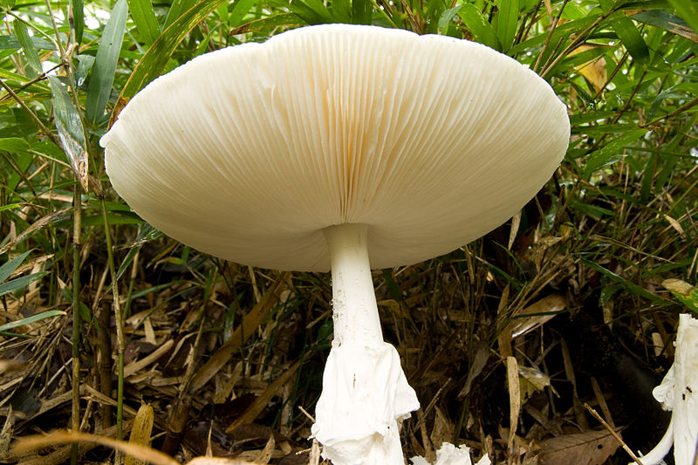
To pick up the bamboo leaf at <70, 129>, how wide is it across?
I'd put it at 0.010m.

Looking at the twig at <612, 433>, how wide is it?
Something like 0.002m.

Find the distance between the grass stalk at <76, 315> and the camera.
0.265m.

